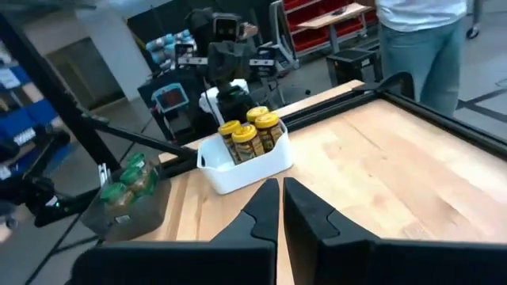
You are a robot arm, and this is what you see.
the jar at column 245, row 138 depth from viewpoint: 49.1 cm
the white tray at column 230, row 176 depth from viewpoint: 51.8 cm
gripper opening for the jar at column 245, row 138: 4.7 cm
